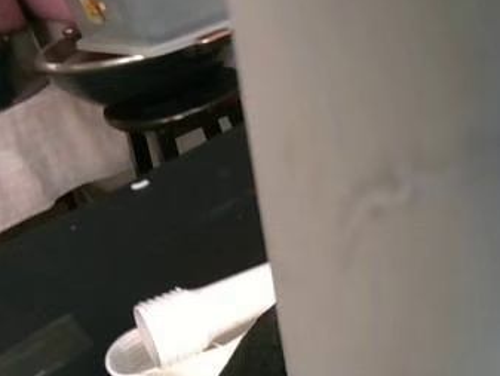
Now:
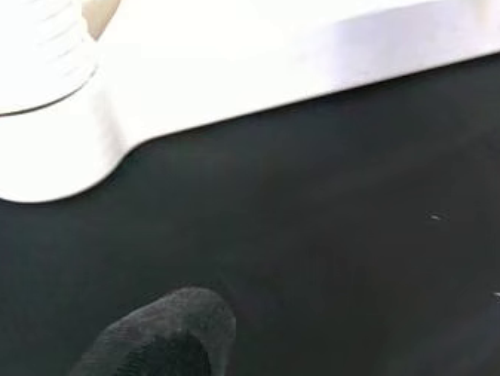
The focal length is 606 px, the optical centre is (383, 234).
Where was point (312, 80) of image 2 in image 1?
out of view
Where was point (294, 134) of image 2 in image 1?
out of view
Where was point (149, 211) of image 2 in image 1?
out of view
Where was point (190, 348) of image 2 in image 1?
on the gripper
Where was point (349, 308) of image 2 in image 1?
out of view
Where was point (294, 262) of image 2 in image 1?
out of view
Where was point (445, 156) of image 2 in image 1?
out of view
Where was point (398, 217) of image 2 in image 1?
out of view
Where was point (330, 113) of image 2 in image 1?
out of view
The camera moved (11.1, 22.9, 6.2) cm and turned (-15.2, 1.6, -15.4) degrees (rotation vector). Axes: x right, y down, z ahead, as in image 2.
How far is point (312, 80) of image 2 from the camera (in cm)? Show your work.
In image 1: out of view, so can't triangulate
Depth ≈ 27.2 cm
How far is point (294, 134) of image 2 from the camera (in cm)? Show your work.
In image 1: out of view, so can't triangulate
Depth ≈ 26.1 cm
